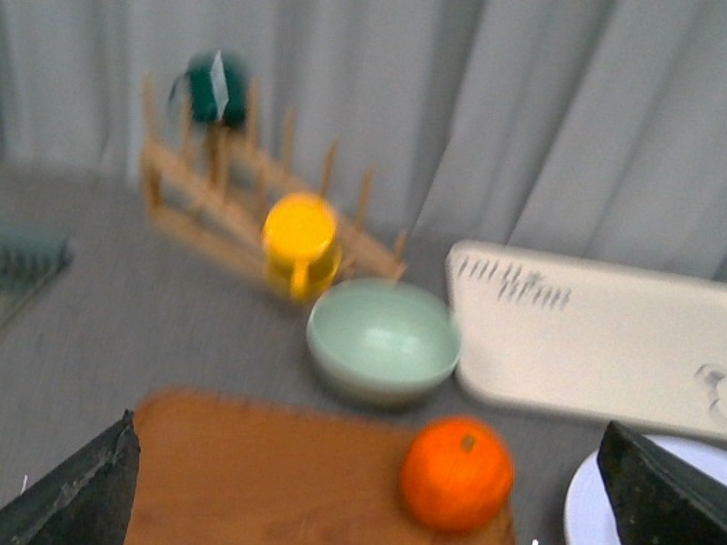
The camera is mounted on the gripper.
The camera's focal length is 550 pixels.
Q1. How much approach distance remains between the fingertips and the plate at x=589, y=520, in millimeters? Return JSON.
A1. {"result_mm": 198}

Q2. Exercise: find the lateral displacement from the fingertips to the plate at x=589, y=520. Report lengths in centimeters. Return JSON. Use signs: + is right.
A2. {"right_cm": 19.2}

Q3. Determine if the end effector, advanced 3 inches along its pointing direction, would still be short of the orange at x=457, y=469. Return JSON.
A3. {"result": true}

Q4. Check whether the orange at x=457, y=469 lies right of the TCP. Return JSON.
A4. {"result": true}

